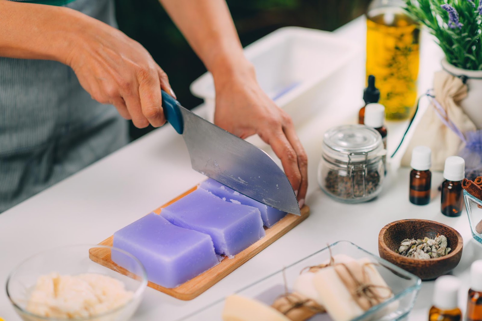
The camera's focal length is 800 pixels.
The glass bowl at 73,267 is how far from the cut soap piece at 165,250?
9.4 cm
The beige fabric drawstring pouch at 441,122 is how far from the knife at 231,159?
26.8 cm
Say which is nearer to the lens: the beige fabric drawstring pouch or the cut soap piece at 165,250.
The cut soap piece
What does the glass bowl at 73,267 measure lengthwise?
13.6 cm
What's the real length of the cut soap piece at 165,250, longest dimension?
11.1 cm
